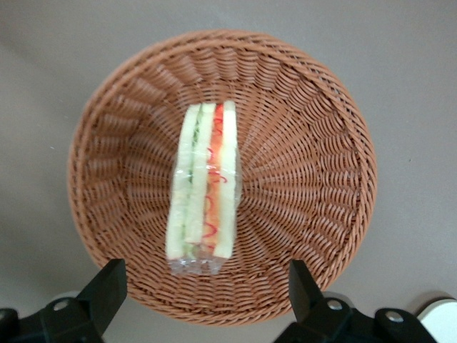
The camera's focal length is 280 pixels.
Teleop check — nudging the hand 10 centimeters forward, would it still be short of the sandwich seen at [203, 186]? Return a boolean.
False
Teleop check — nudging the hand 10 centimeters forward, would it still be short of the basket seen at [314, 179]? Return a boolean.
True
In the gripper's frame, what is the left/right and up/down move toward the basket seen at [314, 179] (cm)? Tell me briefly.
Move the gripper 10.5 centimeters right and 2.5 centimeters up.
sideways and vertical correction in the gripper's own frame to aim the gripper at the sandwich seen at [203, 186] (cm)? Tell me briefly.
Move the gripper 0.8 centimeters left and 3.5 centimeters up.
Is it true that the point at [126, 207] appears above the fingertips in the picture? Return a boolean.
True.
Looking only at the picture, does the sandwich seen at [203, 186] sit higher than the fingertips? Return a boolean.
True.
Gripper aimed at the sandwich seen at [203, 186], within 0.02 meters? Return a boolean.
False
